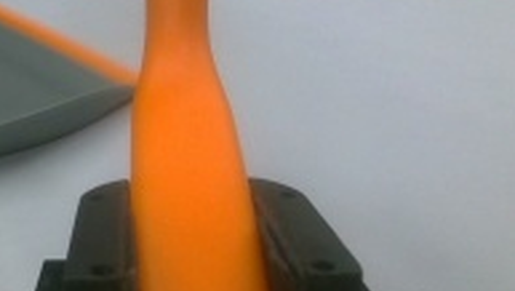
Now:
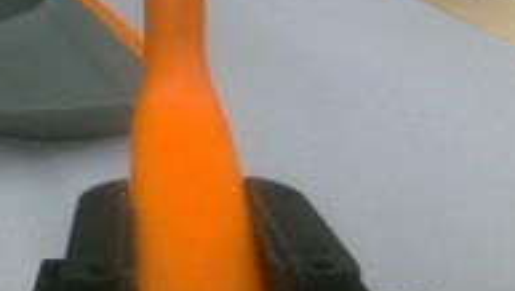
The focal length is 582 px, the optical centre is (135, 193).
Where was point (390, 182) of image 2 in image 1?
[339, 109]
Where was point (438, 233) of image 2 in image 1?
[396, 141]
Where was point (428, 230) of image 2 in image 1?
[386, 142]
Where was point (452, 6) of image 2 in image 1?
out of view
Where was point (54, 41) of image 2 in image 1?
out of view
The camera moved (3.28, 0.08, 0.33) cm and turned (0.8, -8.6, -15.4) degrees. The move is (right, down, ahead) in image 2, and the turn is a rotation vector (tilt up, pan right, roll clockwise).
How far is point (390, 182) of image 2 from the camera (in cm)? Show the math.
Same point in image 1: (339, 109)
Lens distortion: small
Without the rotation = (339, 109) rotated by (-0.8, 8.6, 15.4) degrees = (457, 185)
Shift in x = 457 - 390 = 67 px
Pixels from centre = 457 - 135 = 322 px
Depth = (focal length * move right - pixels from centre * move ahead) / shift = (582 * 3.28 - 322 * 0.33) / 67 = (1908.96 - 106.26) / 67 = 1802.7 / 67 = 26.9 cm
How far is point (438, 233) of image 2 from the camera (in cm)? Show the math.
Same point in image 1: (396, 141)
Lens distortion: small
Without the rotation = (396, 141) rotated by (-0.8, 8.6, 15.4) degrees = (512, 235)
Shift in x = 512 - 438 = 74 px
Pixels from centre = 512 - 135 = 377 px
Depth = (focal length * move right - pixels from centre * move ahead) / shift = (582 * 3.28 - 377 * 0.33) / 74 = (1908.96 - 124.41) / 74 = 1784.55 / 74 = 24.1 cm
